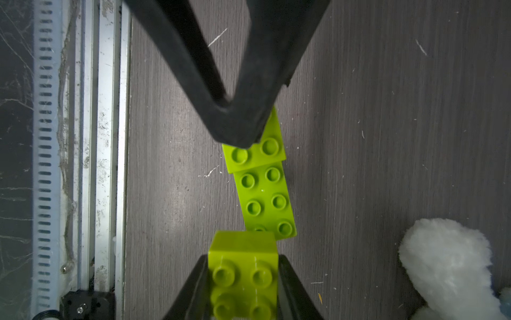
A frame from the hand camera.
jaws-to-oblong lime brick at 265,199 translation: 1.1 cm right, 1.9 cm up, 2.6 cm forward
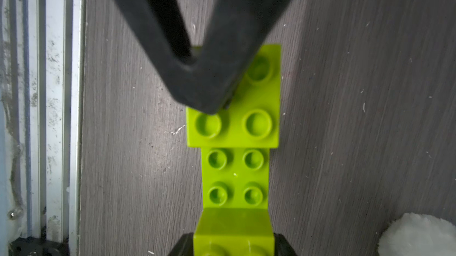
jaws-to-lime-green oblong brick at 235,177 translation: 0.1 cm left, 3.4 cm up, 0.7 cm forward
